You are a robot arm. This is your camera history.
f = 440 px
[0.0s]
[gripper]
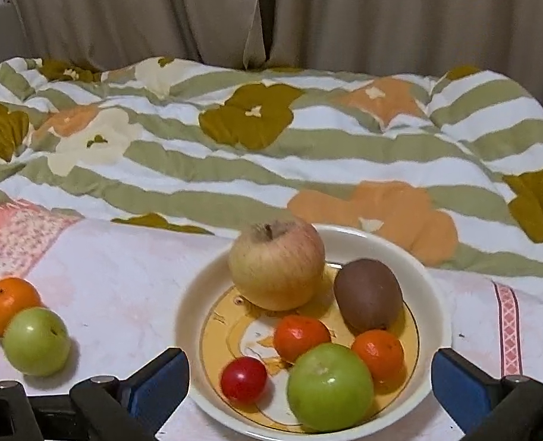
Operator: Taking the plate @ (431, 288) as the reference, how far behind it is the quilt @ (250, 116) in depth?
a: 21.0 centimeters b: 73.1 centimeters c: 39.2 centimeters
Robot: b
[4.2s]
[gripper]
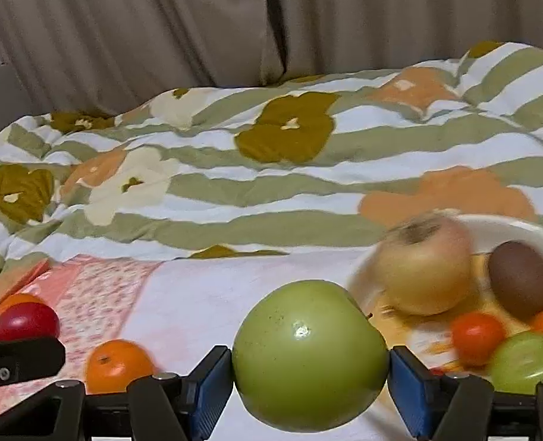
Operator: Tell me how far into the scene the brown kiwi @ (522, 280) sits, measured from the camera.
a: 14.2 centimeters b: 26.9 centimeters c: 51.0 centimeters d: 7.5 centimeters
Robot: b
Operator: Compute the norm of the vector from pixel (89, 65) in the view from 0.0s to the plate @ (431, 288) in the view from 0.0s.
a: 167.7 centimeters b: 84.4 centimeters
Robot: a
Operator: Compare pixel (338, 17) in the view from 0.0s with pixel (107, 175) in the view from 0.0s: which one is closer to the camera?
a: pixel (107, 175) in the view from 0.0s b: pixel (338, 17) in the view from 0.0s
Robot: a
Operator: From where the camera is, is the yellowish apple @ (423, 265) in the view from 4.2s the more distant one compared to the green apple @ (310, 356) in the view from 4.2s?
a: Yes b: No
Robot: a
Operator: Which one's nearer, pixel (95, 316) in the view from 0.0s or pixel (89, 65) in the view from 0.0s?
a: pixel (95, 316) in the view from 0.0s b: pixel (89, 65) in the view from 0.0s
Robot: a
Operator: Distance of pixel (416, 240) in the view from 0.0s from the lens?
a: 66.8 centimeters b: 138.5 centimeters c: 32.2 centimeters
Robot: a
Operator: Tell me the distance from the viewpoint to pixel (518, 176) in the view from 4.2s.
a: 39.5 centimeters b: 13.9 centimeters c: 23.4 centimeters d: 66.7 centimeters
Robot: d
